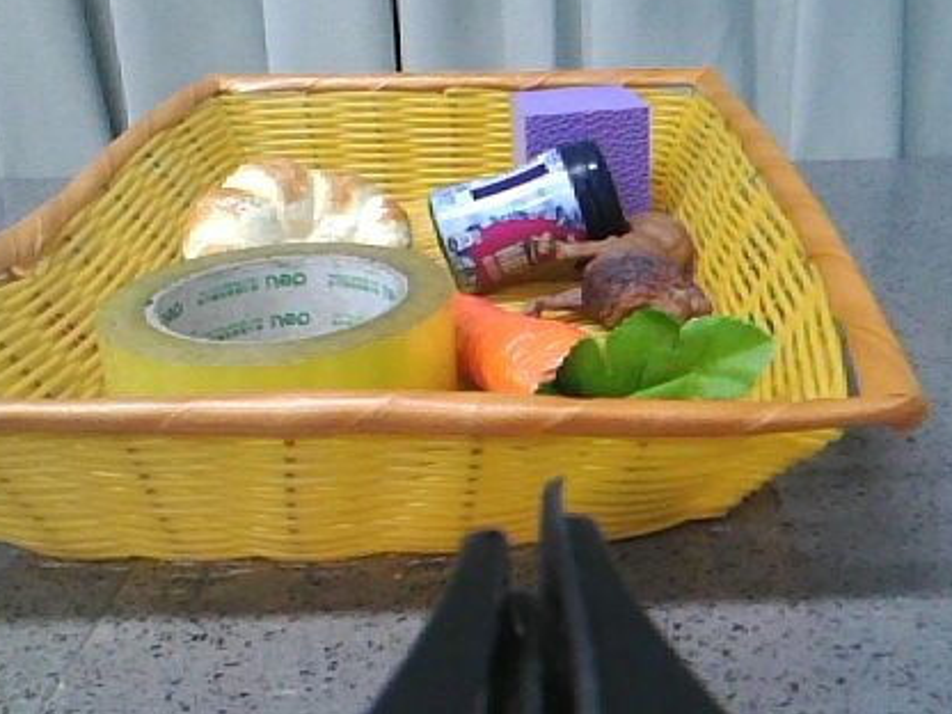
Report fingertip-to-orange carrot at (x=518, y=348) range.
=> Right now, the orange carrot at (x=518, y=348) is 23.6 centimeters from the gripper tips.
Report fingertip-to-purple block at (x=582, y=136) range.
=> Right now, the purple block at (x=582, y=136) is 42.2 centimeters from the gripper tips.
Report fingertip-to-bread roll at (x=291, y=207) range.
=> Right now, the bread roll at (x=291, y=207) is 39.8 centimeters from the gripper tips.
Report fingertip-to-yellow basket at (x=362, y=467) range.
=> Right now, the yellow basket at (x=362, y=467) is 17.4 centimeters from the gripper tips.
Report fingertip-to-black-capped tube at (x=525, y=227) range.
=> Right now, the black-capped tube at (x=525, y=227) is 36.3 centimeters from the gripper tips.
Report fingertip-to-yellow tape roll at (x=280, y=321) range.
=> Right now, the yellow tape roll at (x=280, y=321) is 29.7 centimeters from the gripper tips.
